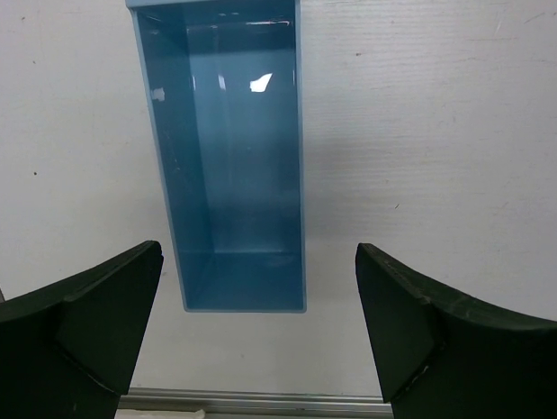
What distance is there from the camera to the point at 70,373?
0.272 feet

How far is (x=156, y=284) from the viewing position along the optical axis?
145 mm

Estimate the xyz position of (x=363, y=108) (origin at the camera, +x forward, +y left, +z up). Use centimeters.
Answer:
(23.1, -5.6, 6.6)

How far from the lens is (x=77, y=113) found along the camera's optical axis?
0.794 feet

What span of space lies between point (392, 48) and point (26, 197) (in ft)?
0.943

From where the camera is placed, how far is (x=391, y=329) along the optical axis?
106mm

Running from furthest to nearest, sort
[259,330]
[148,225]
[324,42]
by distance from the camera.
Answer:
[259,330] > [148,225] > [324,42]

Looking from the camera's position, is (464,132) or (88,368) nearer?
(88,368)

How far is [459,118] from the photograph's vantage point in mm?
231

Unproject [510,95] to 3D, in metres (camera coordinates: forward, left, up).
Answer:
(0.224, -0.146, 0.072)

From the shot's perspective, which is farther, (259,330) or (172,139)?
(259,330)

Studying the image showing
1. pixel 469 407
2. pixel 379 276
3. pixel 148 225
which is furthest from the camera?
pixel 148 225

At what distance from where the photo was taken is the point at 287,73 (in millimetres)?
224

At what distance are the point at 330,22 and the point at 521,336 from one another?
0.208 metres

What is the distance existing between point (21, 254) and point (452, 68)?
357 mm

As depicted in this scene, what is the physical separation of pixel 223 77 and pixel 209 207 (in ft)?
0.299

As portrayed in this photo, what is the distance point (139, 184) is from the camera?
26.1 cm

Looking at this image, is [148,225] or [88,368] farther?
[148,225]

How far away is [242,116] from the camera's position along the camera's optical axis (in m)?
0.235

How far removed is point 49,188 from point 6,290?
0.119 metres

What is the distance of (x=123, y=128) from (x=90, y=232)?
0.307 feet

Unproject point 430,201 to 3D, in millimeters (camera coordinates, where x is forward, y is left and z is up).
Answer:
(254, -108, 6)

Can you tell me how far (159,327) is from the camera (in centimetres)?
31.4
